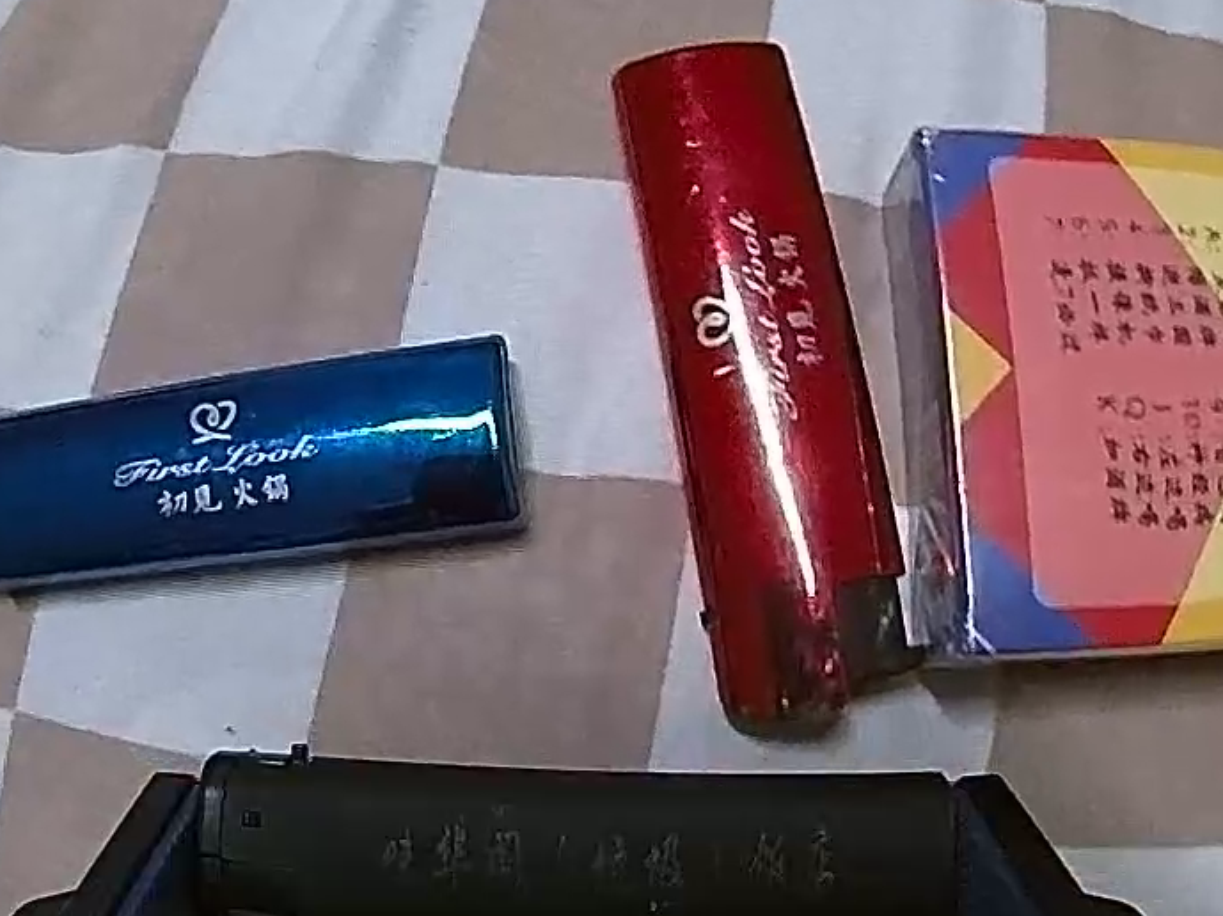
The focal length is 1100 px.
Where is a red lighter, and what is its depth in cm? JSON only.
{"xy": [758, 402], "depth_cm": 11.7}
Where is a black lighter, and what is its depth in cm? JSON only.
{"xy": [581, 872], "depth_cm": 10.4}
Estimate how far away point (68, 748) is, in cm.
12.3
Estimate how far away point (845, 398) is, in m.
0.117
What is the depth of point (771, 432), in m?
0.116
